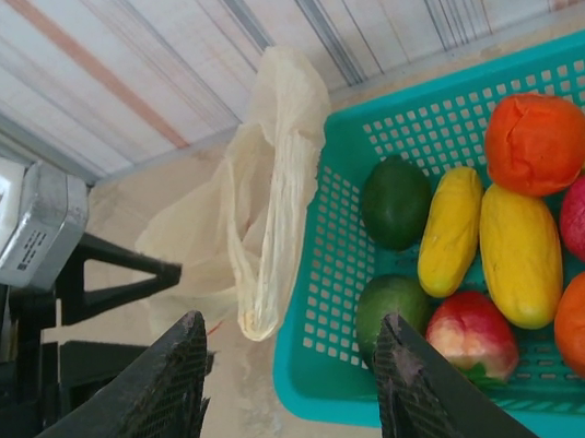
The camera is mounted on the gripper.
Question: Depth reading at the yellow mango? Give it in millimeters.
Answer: 299 millimeters.

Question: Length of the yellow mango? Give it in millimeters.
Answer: 98 millimeters.

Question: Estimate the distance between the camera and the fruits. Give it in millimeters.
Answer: 293 millimeters.

